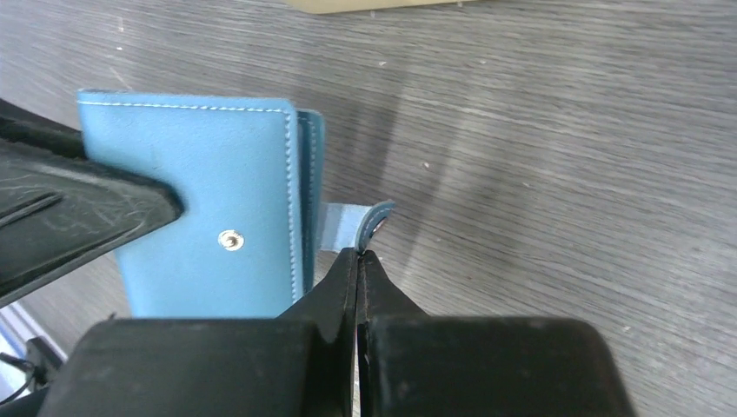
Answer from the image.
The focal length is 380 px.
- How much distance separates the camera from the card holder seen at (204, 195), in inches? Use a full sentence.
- The depth of the card holder seen at (204, 195) is 5.2 inches.
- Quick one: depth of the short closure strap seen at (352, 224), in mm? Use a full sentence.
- From the viewpoint of this photo, the short closure strap seen at (352, 224) is 163 millimetres away.
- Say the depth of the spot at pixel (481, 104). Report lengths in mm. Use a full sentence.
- From where the picture was taken, the spot at pixel (481, 104) is about 160 millimetres away.
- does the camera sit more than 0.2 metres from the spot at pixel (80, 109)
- no
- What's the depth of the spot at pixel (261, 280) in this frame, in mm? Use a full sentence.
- In this image, the depth of the spot at pixel (261, 280) is roughly 145 millimetres.
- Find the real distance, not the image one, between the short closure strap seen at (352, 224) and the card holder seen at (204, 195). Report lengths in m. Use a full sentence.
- The distance of the short closure strap seen at (352, 224) from the card holder seen at (204, 195) is about 0.061 metres.
